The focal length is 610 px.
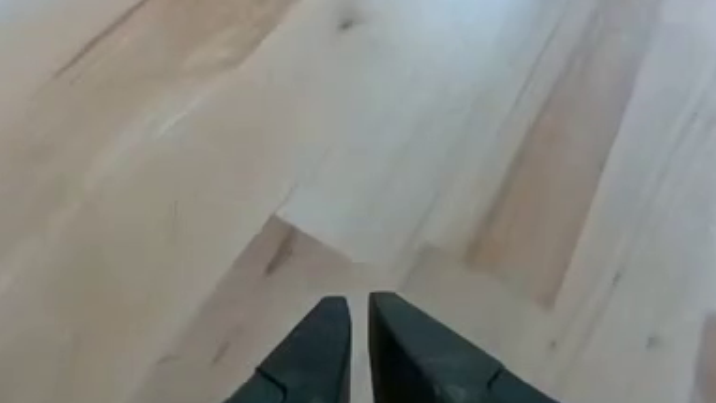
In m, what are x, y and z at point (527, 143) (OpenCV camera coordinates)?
(0.061, -0.021, 0.231)

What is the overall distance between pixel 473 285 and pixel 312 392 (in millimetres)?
129

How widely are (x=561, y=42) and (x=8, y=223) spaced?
22.7 centimetres

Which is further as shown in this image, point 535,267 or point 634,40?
point 634,40

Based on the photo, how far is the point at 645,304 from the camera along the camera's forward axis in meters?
0.202

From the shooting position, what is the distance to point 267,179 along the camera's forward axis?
0.635 feet

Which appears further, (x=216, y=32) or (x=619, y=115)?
(x=619, y=115)

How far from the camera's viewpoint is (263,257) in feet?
0.582

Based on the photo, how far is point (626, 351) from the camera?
190mm

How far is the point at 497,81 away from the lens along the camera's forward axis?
0.246 meters

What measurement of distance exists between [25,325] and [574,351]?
0.509 ft

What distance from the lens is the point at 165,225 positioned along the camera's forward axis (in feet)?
0.576

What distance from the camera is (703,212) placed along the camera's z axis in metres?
0.232

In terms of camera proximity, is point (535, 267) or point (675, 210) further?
point (675, 210)

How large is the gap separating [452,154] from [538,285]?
0.054 metres

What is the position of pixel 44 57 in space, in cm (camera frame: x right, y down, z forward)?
(-10.9, -5.0, 20.0)

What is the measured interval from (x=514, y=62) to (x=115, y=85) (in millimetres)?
156

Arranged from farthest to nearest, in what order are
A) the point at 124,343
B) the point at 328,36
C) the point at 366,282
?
1. the point at 328,36
2. the point at 366,282
3. the point at 124,343

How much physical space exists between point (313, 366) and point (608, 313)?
14.8 cm

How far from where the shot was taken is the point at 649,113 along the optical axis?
0.257 metres

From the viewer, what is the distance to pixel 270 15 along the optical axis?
237mm

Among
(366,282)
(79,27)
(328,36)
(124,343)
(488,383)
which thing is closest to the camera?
(488,383)

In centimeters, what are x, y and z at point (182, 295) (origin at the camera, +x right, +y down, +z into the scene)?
(-4.9, 2.6, 16.5)
